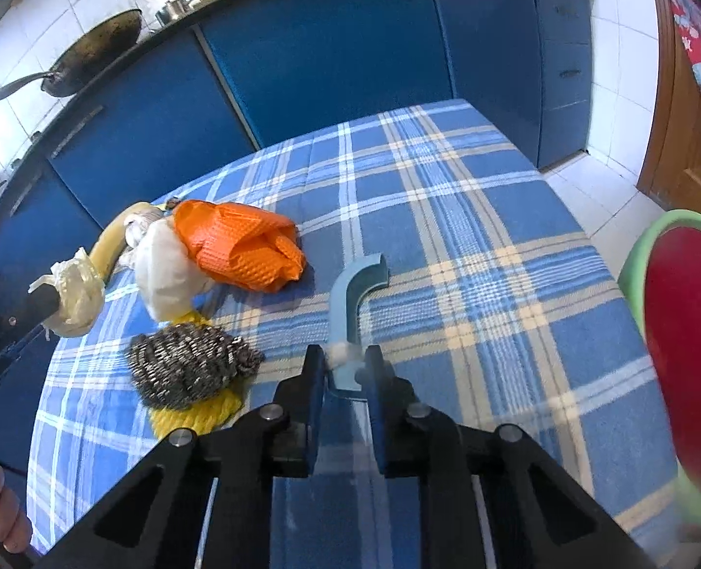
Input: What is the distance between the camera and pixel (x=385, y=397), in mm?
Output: Around 88 mm.
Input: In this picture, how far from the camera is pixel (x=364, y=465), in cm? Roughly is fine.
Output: 11 cm from the camera.
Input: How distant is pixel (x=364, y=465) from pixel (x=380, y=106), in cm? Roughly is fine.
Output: About 63 cm.
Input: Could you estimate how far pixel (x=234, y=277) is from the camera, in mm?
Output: Approximately 144 mm.
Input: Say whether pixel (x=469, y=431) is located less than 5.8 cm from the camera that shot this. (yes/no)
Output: No
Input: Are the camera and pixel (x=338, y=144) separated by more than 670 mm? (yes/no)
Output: No
